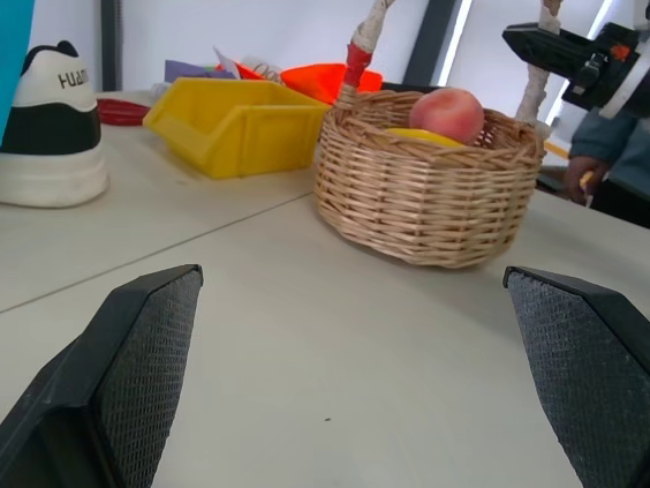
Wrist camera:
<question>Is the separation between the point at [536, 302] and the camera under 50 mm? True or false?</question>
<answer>False.</answer>
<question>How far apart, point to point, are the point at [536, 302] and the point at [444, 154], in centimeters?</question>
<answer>About 25.6 cm.</answer>
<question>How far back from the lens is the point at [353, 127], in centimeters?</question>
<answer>About 36.4 cm.</answer>
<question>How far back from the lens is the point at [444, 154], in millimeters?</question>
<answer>About 331 mm.</answer>
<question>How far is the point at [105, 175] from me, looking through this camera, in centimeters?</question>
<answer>About 38.4 cm.</answer>
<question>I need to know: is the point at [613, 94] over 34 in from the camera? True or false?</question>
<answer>False.</answer>
